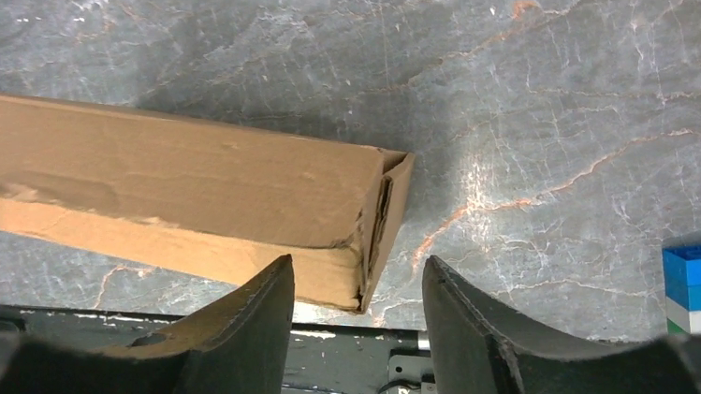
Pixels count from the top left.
Query: How far do I shift left or right to line up with the cardboard at pixel (194, 197) in m?
Result: 0.061 m to the left
Query: How far in the gripper's pointing direction does the cardboard at pixel (194, 197) lie beyond the fingertips in m?
Result: 0.019 m
